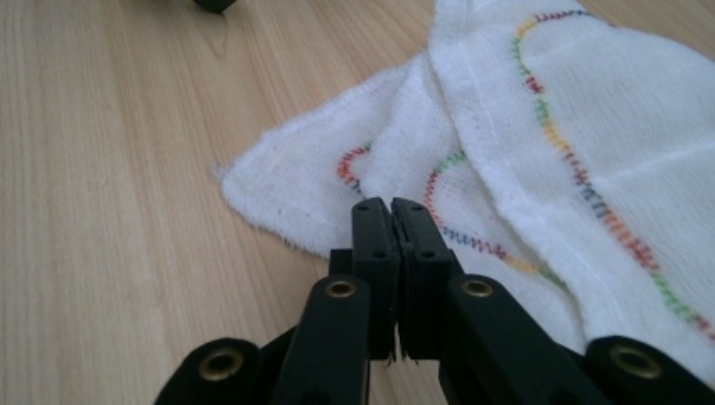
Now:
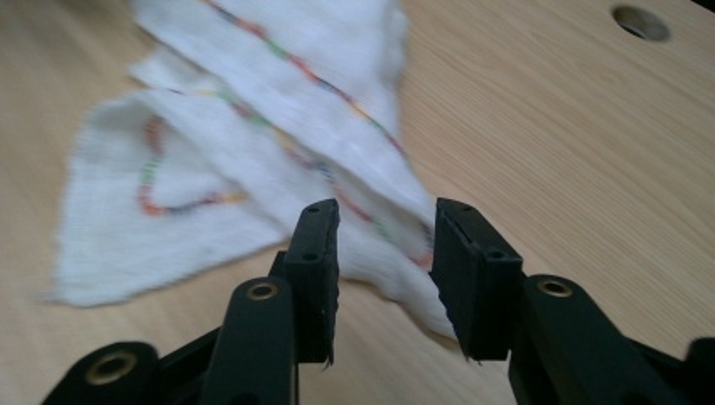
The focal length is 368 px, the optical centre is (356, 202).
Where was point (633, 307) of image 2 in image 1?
out of view
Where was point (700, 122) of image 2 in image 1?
out of view
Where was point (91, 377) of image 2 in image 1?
on the gripper
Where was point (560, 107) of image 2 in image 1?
out of view
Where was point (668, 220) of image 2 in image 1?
out of view
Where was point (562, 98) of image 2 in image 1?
out of view
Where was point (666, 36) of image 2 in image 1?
out of view
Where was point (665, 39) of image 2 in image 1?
out of view
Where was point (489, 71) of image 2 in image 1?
out of view
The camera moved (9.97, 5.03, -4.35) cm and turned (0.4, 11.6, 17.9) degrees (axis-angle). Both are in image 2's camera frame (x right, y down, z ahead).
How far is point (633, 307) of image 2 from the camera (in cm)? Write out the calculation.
In image 1: out of view, so can't triangulate
Estimated depth ≈ 16.2 cm
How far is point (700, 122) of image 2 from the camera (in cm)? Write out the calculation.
In image 1: out of view, so can't triangulate
Estimated depth ≈ 24.0 cm
